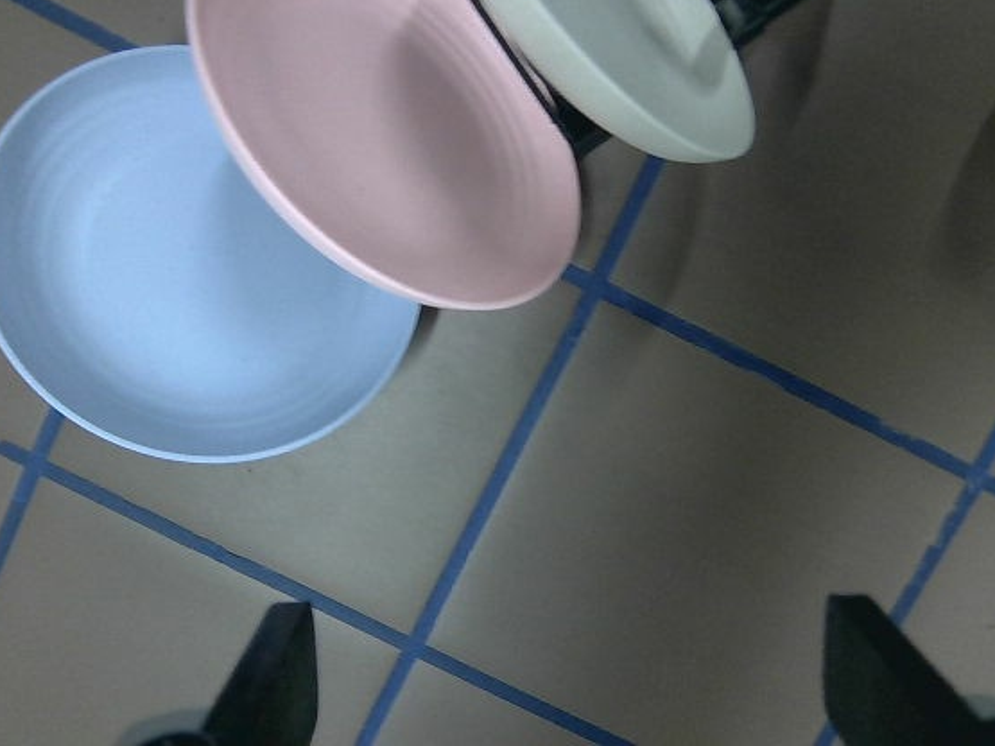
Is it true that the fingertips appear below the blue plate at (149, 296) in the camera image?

Yes.

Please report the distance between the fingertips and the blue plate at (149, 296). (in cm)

33.2 centimetres.

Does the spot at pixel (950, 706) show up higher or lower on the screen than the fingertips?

Lower.

